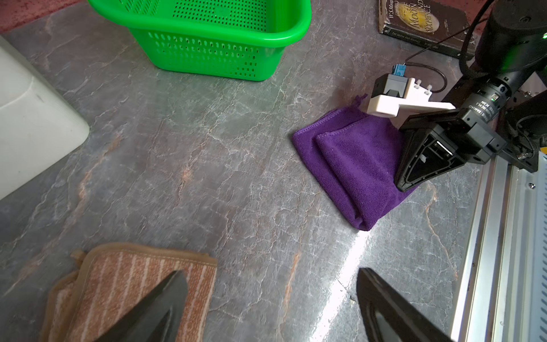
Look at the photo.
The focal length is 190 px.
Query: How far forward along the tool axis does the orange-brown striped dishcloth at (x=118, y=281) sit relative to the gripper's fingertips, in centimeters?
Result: 5.3
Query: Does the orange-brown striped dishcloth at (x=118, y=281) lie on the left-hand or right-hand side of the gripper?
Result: left
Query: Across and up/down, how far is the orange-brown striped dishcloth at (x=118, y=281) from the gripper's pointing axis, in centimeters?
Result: left: 14.4, down: 8.1
